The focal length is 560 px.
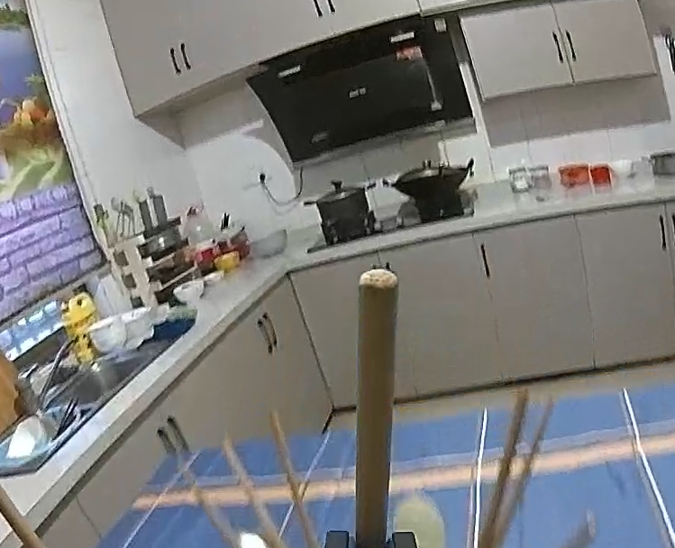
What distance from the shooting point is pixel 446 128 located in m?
2.567

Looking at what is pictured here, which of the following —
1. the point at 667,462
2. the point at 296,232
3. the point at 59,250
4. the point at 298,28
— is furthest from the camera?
the point at 296,232

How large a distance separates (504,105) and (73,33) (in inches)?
77.91

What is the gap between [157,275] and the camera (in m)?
2.159

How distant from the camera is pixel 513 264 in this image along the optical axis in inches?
84.06

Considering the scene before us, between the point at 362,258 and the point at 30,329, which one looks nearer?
the point at 30,329

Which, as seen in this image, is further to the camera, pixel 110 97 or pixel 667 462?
pixel 110 97

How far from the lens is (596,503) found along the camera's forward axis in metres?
0.452

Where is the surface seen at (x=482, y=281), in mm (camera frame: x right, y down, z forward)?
(581, 19, 2187)

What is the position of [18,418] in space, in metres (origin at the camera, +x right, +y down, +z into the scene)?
(-0.973, 0.383, 1.437)

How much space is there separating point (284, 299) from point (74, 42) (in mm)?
1531

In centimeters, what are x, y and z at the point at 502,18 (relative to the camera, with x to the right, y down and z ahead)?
(66.1, -111.6, 210.0)

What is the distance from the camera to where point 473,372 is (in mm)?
2308

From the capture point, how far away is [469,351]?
228.4 centimetres

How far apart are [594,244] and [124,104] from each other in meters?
2.170

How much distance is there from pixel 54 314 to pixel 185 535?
4.764 ft

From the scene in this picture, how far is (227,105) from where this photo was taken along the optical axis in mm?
2778

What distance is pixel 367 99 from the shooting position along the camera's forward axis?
95.85 inches

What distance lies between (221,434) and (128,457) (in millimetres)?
436

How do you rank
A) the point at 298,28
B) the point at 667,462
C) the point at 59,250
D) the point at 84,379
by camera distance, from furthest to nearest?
the point at 298,28 → the point at 59,250 → the point at 84,379 → the point at 667,462

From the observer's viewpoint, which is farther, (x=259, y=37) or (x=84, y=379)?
(x=259, y=37)

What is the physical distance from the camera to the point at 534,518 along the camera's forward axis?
46.3cm

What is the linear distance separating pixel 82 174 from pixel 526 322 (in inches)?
74.38
